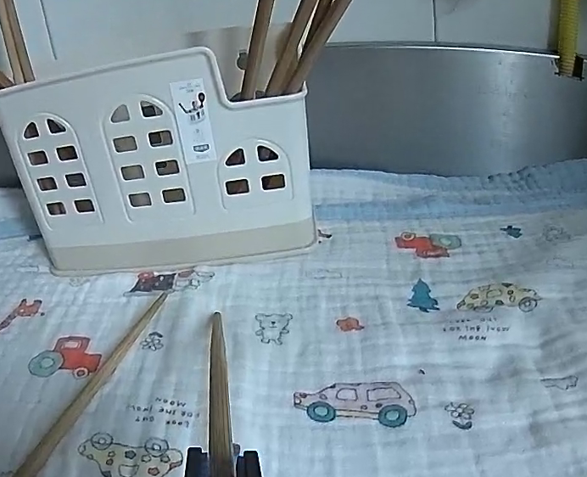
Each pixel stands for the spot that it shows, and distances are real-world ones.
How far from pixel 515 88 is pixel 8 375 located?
0.441 meters

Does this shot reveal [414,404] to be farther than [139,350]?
No

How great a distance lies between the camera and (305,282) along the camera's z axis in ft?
1.042

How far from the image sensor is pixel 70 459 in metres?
0.205

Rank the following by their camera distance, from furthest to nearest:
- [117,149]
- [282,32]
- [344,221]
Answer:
[344,221] > [282,32] > [117,149]

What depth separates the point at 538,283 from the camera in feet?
0.979

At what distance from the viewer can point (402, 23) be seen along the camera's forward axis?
16.40 inches

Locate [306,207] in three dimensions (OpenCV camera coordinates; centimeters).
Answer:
(0.9, -2.0, 33.7)

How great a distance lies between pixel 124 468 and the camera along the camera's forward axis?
0.659 ft

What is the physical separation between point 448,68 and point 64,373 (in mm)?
366

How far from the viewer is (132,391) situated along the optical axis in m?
0.243

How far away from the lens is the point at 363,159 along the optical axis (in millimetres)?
447

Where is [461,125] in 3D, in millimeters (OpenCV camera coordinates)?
(146, -101, 431)

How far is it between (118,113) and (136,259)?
4.08 inches

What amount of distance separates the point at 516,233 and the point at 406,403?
0.609 feet

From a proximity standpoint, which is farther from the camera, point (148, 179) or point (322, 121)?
point (322, 121)

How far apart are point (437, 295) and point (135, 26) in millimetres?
327

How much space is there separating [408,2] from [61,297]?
36.1 cm

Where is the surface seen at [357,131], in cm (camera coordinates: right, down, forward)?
(5.5, -9.1, 43.5)

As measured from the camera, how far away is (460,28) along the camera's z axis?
416 mm

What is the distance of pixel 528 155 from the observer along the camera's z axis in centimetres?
44.2

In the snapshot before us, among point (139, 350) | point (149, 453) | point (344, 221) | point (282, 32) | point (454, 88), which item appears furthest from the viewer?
point (454, 88)

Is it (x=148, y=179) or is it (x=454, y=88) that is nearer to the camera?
(x=148, y=179)
